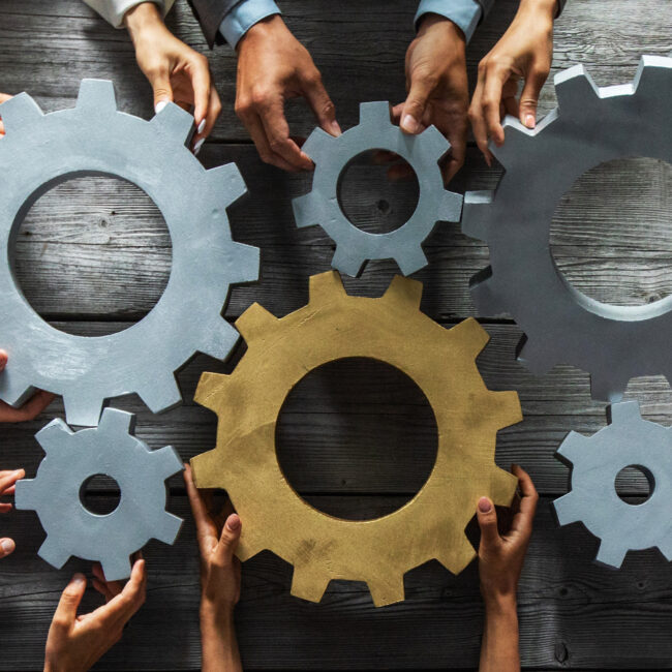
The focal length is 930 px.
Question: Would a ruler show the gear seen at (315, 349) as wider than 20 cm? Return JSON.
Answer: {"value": true}

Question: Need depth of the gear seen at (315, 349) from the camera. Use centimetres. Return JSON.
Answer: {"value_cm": 120}

